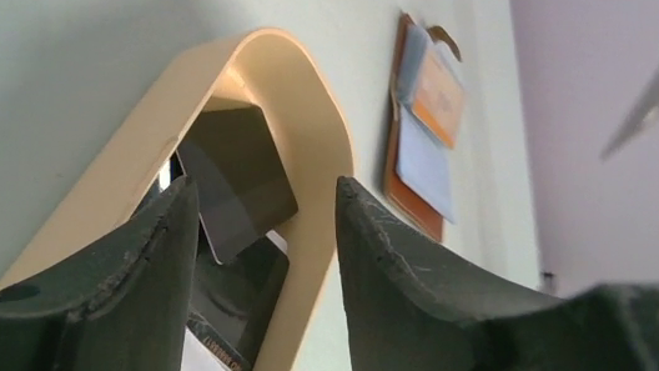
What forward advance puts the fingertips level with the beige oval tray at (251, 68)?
0.090 m
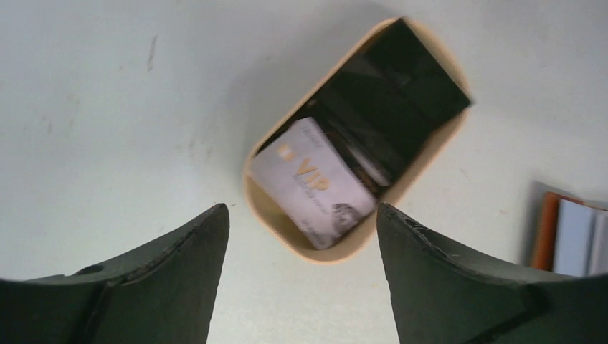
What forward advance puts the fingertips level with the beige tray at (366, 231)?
0.027 m
